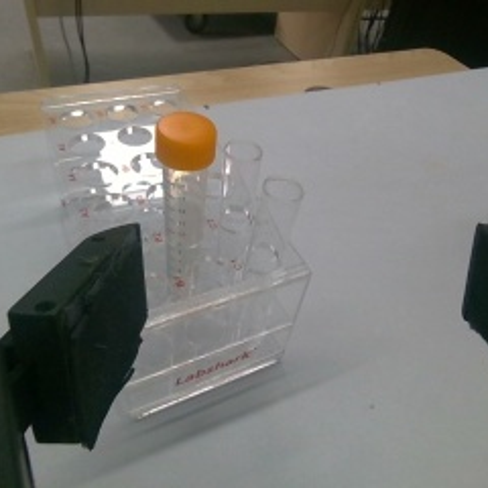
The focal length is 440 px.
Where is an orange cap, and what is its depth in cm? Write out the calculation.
Position in the image: (184, 127)
Endpoints: (155, 141), (214, 141)
Span in pixels = 214 - 155 = 59 px
Real span: about 1.9 cm
Depth = focal length * real span / span in pixels = 440 * 1.9 / 59 = 14.2 cm
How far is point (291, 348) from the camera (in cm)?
23.5
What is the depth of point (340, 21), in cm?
175.1
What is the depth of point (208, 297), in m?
0.163
